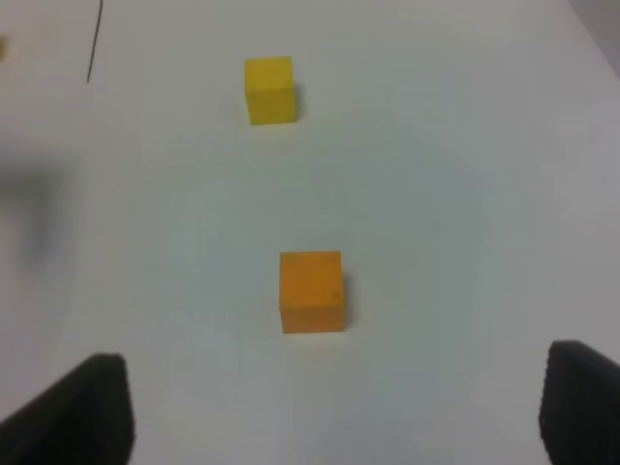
Which has the lower depth value, the yellow block at pixel (268, 88) or the orange block at pixel (312, 290)? Answer in a sentence.
The orange block is nearer the lens.
From this vantage point, how far off is the spot at (238, 441)? Use cm. Tell me briefly.
Roughly 35.1 cm.
what depth is the spot at (523, 38) at
Use cm. Tell me briefly.
Approximately 59.8 cm.
Relative to the camera, is the spot at (24, 111) nearer than the spot at (512, 215)?
no
